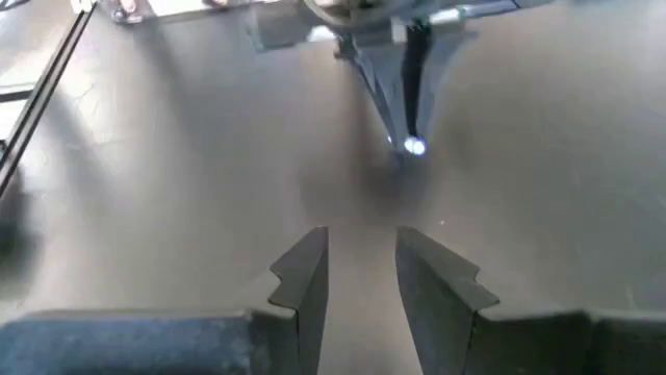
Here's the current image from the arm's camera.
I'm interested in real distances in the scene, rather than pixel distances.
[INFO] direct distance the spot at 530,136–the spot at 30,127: 444 mm.
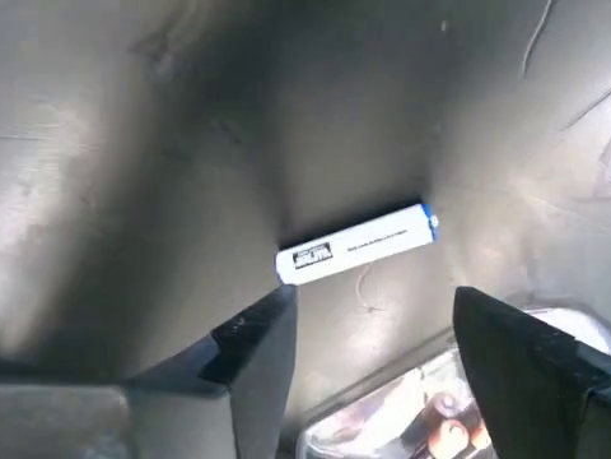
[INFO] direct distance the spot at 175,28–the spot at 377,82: 42 mm.
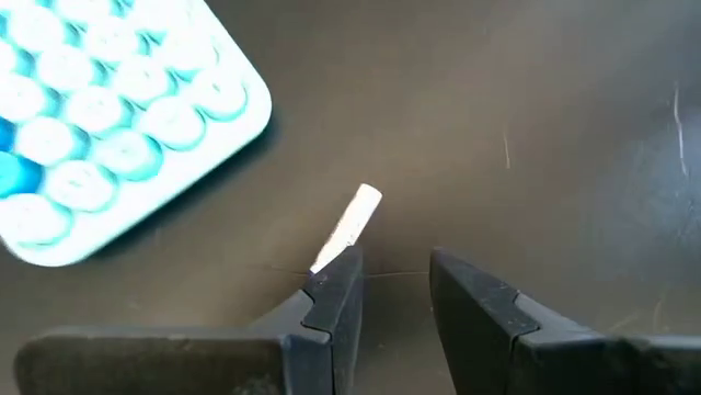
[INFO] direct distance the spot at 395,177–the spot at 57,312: 155 mm.
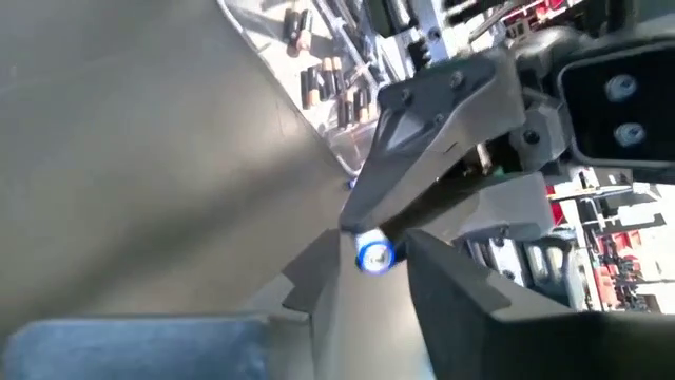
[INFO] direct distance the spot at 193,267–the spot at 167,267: 16 mm.
